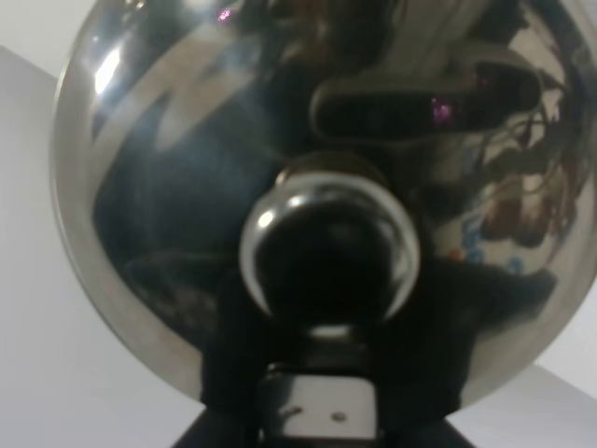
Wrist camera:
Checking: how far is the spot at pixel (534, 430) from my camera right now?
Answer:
~44.8 centimetres
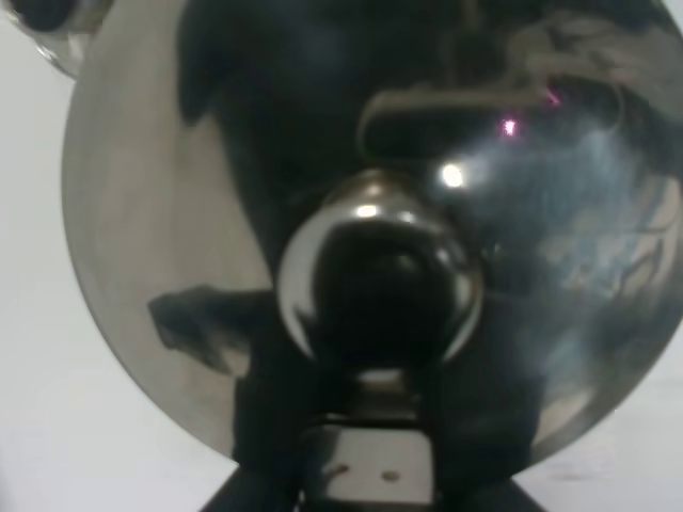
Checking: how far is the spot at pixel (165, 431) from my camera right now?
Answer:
~37.9 centimetres
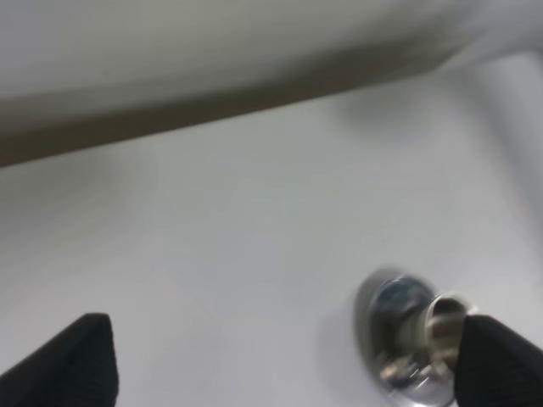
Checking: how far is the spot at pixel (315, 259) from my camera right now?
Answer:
~38.4 centimetres
